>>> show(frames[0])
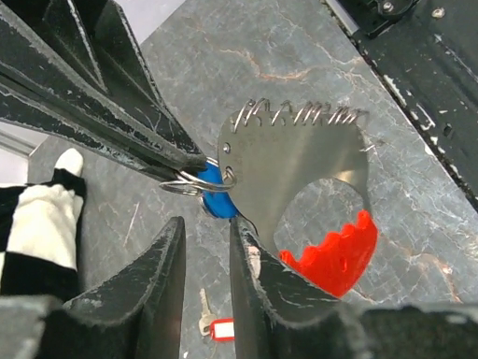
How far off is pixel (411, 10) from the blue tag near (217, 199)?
402 millimetres

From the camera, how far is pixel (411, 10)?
440 millimetres

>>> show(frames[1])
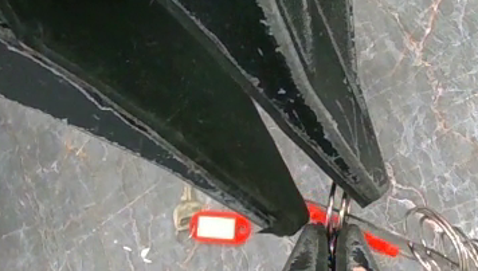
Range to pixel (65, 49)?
103 millimetres

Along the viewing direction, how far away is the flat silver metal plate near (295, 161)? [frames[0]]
153 millimetres

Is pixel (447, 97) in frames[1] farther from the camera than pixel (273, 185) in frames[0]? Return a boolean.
True

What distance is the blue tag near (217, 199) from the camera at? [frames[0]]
140 millimetres

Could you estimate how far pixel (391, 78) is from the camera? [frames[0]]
428 millimetres

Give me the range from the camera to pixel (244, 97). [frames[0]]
552 millimetres

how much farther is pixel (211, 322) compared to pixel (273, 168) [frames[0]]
302 millimetres

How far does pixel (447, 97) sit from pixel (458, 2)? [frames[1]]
70 millimetres

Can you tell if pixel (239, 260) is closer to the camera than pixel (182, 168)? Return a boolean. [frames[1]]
False

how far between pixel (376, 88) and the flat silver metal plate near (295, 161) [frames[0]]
320 millimetres

